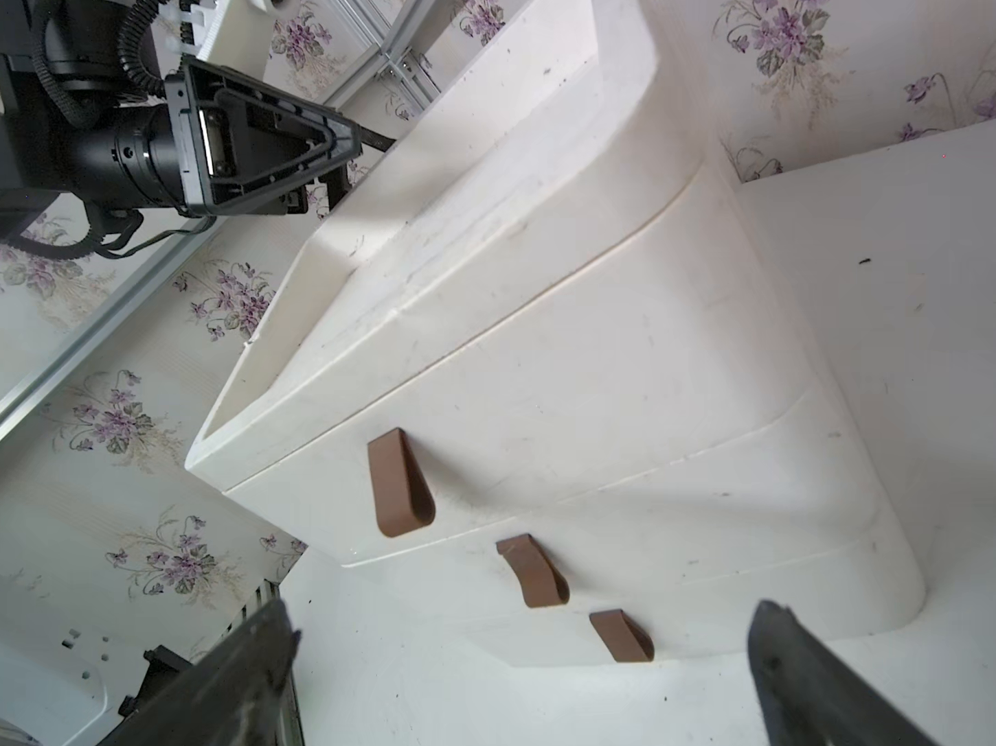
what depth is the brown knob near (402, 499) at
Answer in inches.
The depth is 6.0 inches.

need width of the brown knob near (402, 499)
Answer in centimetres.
1.7 centimetres

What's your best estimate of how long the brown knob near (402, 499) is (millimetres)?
34 millimetres end to end.

